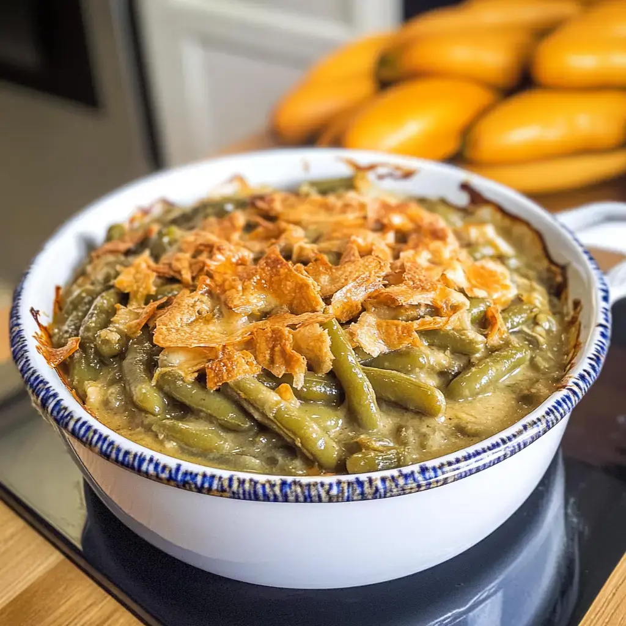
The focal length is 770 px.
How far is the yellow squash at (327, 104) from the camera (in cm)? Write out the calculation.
Opposite edges: (279, 138), (368, 76)
Real size ≈ 8.6 cm
Size in the image = √((368 - 279)² + (138 - 76)²) = 108 px
Distance from the camera = focal length × real size / size in the image = 770 × 8.6 / 108 = 61.3 cm
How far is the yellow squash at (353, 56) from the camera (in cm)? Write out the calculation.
Opposite edges: (304, 76), (391, 34)
Real size ≈ 8.3 cm
Size in the image = √((391 - 304)² + (76 - 34)²) = 97 px
Distance from the camera = focal length × real size / size in the image = 770 × 8.3 / 97 = 65.9 cm
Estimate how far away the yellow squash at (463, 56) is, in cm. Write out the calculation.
Opposite edges: (383, 52), (527, 61)
Real size ≈ 10.6 cm
Size in the image = √((527 - 383)² + (61 - 52)²) = 144 px
Distance from the camera = focal length × real size / size in the image = 770 × 10.6 / 144 = 56.7 cm
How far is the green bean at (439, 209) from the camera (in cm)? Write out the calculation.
Opposite edges: (419, 199), (462, 224)
Real size ≈ 2.8 cm
Size in the image = √((462 - 419)² + (224 - 199)²) = 50 px
Distance from the camera = focal length × real size / size in the image = 770 × 2.8 / 50 = 43.1 cm
